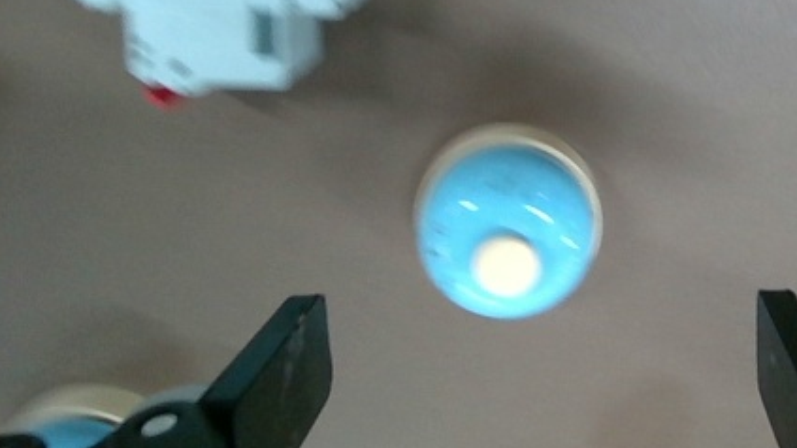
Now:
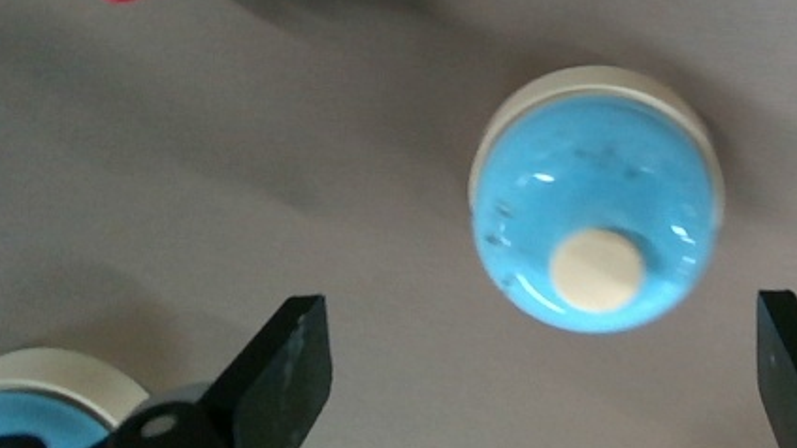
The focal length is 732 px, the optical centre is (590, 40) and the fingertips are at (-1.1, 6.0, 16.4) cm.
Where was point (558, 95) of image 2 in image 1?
[474, 146]
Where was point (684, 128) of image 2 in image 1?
[566, 164]
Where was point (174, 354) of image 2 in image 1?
[186, 377]
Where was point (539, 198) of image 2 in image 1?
[464, 219]
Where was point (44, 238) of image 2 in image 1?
[85, 293]
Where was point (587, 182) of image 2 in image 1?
[497, 206]
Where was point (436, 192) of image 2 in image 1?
[390, 226]
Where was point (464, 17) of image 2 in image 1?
[408, 98]
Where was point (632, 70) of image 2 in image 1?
[529, 125]
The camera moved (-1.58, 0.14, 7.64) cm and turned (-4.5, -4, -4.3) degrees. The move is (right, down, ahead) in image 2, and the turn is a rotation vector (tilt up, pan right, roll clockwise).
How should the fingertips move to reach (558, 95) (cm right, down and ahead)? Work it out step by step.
Same point in image 1: (474, 146)
Lens distortion: small
Corrected for the turn = (474, 146) rotated by (4.5, 4, 4.3) degrees = (521, 80)
Shift in x = 521 - 558 = -37 px
Pixels from centre = 521 - 590 = -69 px
Depth = (focal length * move right - pixels from centre * move ahead) / shift = (732 * (-1.58) - (-69) * 7.64) / (-37) = (-1156.56 - (-527.16)) / (-37) = -629.4 / (-37) = 17.0 cm
Right of the camera = (x - centre x) * depth / focal length = (558 - 590) * 17.0 / 732 = -0.7 cm
Down from the camera = (y - centre y) * depth / focal length = (95 - 40) * 17.0 / 732 = 1.3 cm
From the fingertips = (right, down, depth) - fingertips = (-0.7, 1.3, 17.0) - (-1.1, 6.0, 16.4) = (0.4, -4.7, 0.6) cm
Would the fingertips close on that exact spot? no
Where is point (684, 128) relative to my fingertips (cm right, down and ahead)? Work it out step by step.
Same point in image 1: (566, 164)
Lens distortion: small
Corrected for the turn = (566, 164) rotated by (4.5, 4, 4.3) degrees = (610, 105)
Shift in x = 610 - 684 = -74 px
Pixels from centre = 610 - 590 = 20 px
Depth = (focal length * move right - pixels from centre * move ahead) / shift = (732 * (-1.58) - 20 * 7.64) / (-74) = (-1156.56 - 152.8) / (-74) = -1309.36 / (-74) = 17.7 cm
Right of the camera = (x - centre x) * depth / focal length = (684 - 590) * 17.7 / 732 = 2.3 cm
Down from the camera = (y - centre y) * depth / focal length = (128 - 40) * 17.7 / 732 = 2.1 cm
From the fingertips = (right, down, depth) - fingertips = (2.3, 2.1, 17.7) - (-1.1, 6.0, 16.4) = (3.4, -3.9, 1.3) cm
Would the fingertips close on that exact spot? no
